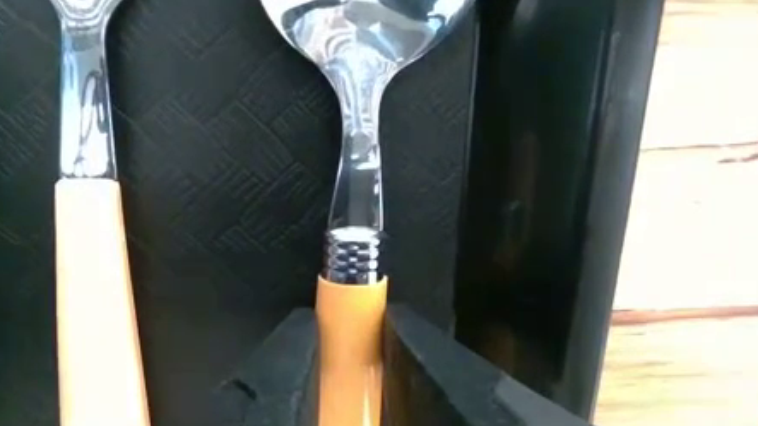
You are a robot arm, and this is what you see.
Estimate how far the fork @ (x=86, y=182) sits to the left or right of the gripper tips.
It comes to 4.8 cm left.

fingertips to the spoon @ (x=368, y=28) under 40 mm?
No.

